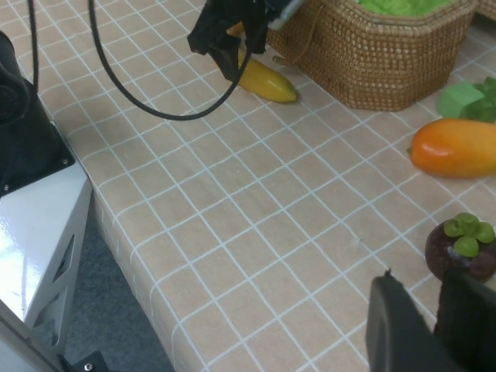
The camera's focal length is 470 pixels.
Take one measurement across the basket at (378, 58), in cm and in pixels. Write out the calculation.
Actual size ~ 22.1 cm
Opposite edges: (283, 55), (457, 55)
Size in pixels = 457 - 283 = 174 px
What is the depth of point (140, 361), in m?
1.141
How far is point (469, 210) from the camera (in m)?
0.510
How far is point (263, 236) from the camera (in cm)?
50.1
